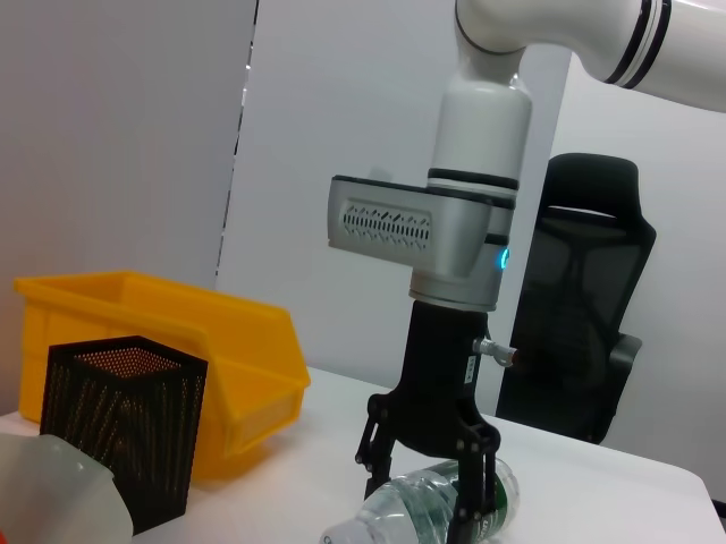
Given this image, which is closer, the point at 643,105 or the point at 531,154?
the point at 531,154

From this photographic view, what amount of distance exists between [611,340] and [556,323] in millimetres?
175

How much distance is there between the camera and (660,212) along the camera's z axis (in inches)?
89.77

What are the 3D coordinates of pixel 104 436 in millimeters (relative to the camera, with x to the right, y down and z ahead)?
(-149, 97, 415)

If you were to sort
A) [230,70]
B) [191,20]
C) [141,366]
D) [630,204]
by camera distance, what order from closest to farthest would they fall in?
[141,366], [191,20], [230,70], [630,204]

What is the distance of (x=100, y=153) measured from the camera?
2.242ft

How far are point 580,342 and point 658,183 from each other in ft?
1.917

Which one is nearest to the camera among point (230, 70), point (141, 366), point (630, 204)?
point (141, 366)

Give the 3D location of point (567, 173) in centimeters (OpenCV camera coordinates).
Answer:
(69.8, -33.1, 228.0)

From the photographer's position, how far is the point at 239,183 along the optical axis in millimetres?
918

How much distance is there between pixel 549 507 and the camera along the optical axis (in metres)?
0.596

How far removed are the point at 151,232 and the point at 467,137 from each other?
1.566ft

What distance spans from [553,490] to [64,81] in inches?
22.62

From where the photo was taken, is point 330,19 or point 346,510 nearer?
point 346,510

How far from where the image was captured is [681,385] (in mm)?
2323

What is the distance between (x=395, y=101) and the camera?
86.8 cm

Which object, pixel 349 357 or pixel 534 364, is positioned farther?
pixel 534 364

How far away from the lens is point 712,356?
7.523ft

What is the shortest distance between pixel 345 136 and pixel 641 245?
63.22 inches

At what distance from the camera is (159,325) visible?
20.26 inches

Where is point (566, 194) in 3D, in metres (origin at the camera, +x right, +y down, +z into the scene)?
(0.697, -0.265, 2.289)

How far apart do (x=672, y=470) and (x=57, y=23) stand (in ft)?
2.435

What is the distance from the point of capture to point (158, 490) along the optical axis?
1.468ft
